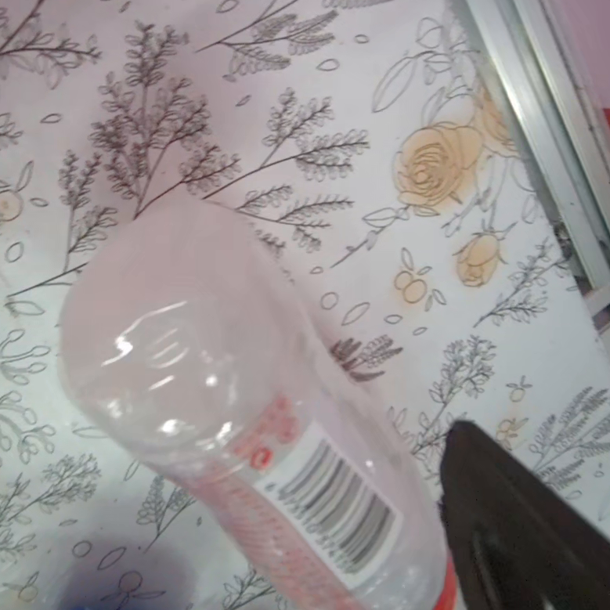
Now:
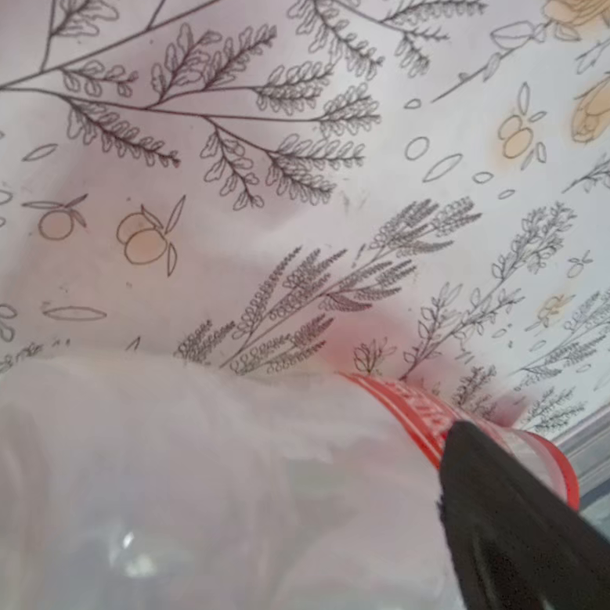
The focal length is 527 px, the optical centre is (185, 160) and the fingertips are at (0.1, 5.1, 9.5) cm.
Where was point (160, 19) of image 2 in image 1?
[131, 236]
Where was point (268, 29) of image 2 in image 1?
[201, 233]
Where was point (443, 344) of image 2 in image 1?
[408, 465]
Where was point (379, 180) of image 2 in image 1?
[307, 326]
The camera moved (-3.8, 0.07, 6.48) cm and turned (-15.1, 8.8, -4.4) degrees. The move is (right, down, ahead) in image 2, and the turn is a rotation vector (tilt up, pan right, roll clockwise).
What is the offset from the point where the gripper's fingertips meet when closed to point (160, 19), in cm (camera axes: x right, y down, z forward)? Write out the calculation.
Same point in image 1: (131, 236)
Lens distortion: small
Without the rotation = (131, 236) rotated by (15.1, -8.8, 4.4) degrees = (47, 89)
Shift in x = 47 - 160 = -113 px
Pixels from centre = 47 - 185 = -138 px
Depth = (focal length · move right - pixels from centre · move ahead) / shift = (527 · (-3.8) - (-138) · 6.48) / (-113) = (-2002.6 - (-894.24)) / (-113) = -1108.36 / (-113) = 9.8 cm
Right of the camera ≈ -0.5 cm
Down from the camera ≈ -2.4 cm
From the fingertips = (right, down, depth) - fingertips = (-0.5, -2.4, 9.8) - (0.1, 5.1, 9.5) = (-0.6, -7.5, 0.3) cm
Between the fingers? no
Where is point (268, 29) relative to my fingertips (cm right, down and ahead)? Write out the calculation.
Same point in image 1: (201, 233)
Lens distortion: small
Without the rotation = (201, 233) rotated by (15.1, -8.8, 4.4) degrees = (119, 91)
Shift in x = 119 - 268 = -149 px
Pixels from centre = 119 - 185 = -66 px
Depth = (focal length · move right - pixels from centre · move ahead) / shift = (527 · (-3.8) - (-66) · 6.48) / (-149) = (-2002.6 - (-427.68)) / (-149) = -1574.92 / (-149) = 10.6 cm
Right of the camera ≈ 1.6 cm
Down from the camera ≈ -2.4 cm
From the fingertips = (right, down, depth) - fingertips = (1.6, -2.4, 10.6) - (0.1, 5.1, 9.5) = (1.5, -7.5, 1.1) cm
Between the fingers? no
